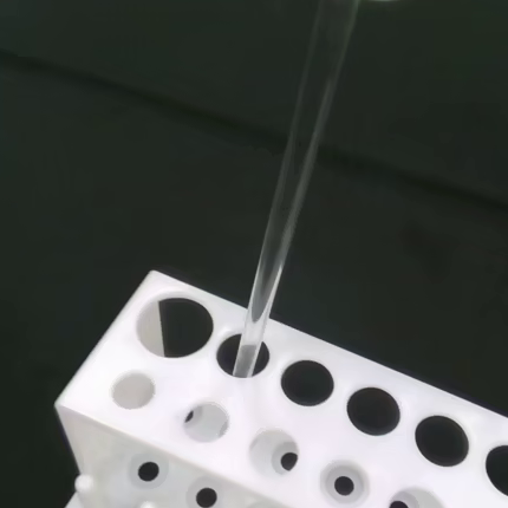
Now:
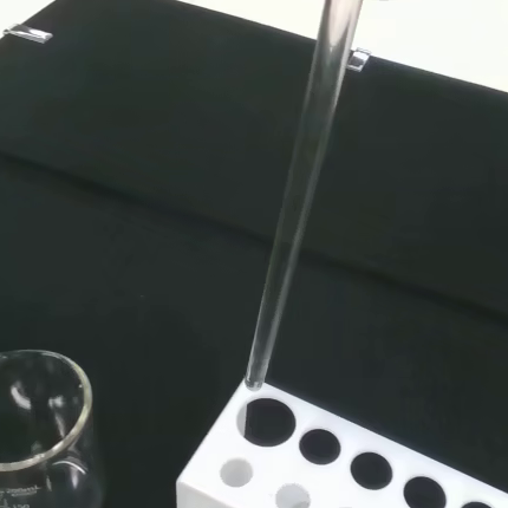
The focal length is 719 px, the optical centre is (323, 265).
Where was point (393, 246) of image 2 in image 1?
[350, 117]
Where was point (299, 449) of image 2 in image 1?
[216, 359]
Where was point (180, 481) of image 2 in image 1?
[59, 404]
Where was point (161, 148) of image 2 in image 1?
[69, 3]
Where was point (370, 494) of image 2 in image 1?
[304, 411]
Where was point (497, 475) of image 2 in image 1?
[467, 378]
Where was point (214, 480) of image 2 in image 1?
[103, 401]
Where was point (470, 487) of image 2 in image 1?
[430, 398]
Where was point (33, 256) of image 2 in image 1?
out of view
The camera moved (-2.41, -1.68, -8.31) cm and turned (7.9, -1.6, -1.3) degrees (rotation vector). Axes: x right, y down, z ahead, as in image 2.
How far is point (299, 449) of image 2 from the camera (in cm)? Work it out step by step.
In image 1: (216, 359)
Lens distortion: small
Corrected for the turn = (216, 359) rotated by (-7.9, 1.6, 1.3) degrees = (230, 459)
Shift in x = 230 - 299 = -69 px
Pixels from centre = 230 - 323 = -93 px
Depth = (focal length × move right - pixels from centre × move ahead) / shift = (719 × (-2.41) - (-93) × (-8.31)) / (-69) = (-1732.79 - 772.83) / (-69) = -2505.62 / (-69) = 36.3 cm
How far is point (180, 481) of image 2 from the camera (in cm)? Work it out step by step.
In image 1: (59, 404)
Lens distortion: small
Corrected for the turn = (59, 404) rotated by (-7.9, 1.6, 1.3) degrees = (68, 502)
Shift in x = 68 - 180 = -112 px
Pixels from centre = 68 - 323 = -255 px
Depth = (focal length × move right - pixels from centre × move ahead) / shift = (719 × (-2.41) - (-255) × (-8.31)) / (-112) = (-1732.79 - 2119.05) / (-112) = -3851.84 / (-112) = 34.4 cm
